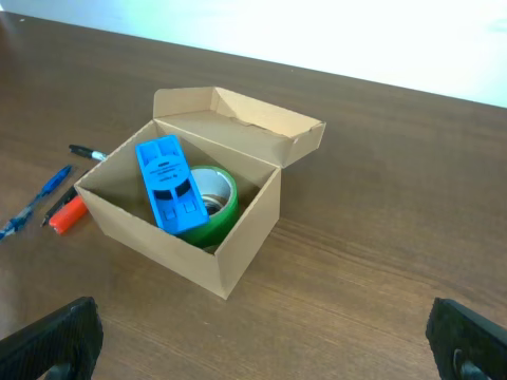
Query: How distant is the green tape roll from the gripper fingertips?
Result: 35 cm
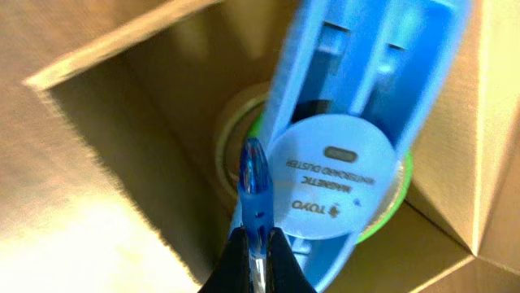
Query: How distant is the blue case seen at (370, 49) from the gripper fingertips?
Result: 8 cm
